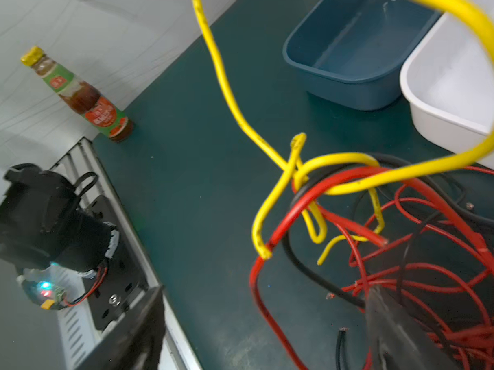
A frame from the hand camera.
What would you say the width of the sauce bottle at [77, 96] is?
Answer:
Roughly 1.9 in.
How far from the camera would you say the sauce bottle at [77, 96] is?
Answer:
It's 18.3 in away.
